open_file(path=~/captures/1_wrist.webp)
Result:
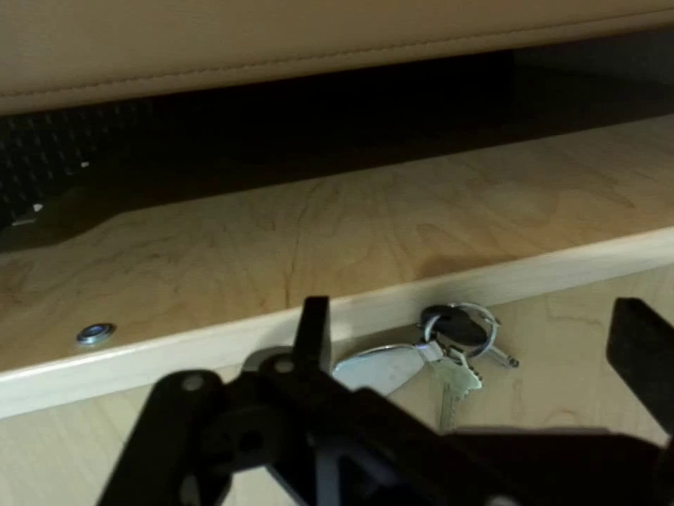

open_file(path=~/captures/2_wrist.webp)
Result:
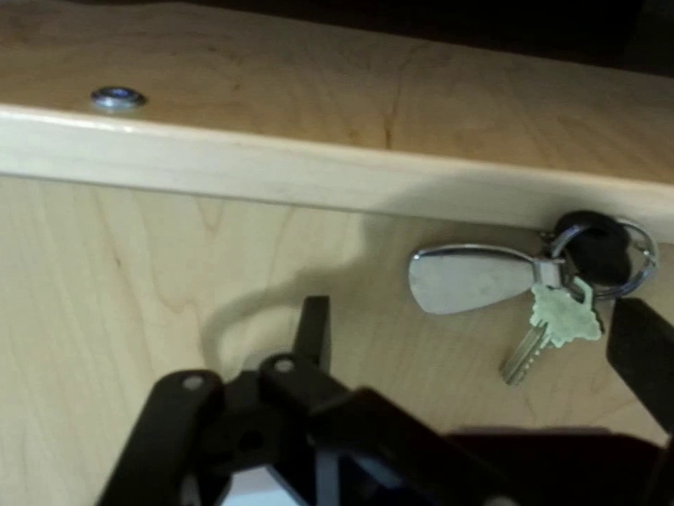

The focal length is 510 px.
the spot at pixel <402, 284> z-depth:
16.1 centimeters
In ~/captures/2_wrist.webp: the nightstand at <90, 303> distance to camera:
16.4 centimeters
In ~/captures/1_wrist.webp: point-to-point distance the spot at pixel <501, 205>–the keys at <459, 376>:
9.7 centimeters
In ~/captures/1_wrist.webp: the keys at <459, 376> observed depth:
21.4 centimeters
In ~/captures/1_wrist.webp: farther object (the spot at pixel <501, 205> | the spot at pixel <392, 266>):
The spot at pixel <501, 205>
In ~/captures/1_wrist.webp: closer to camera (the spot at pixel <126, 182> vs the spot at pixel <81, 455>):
The spot at pixel <81, 455>
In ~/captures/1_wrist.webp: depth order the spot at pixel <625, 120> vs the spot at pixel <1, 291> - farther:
The spot at pixel <625, 120>
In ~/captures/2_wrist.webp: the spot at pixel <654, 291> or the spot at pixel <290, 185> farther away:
The spot at pixel <654, 291>
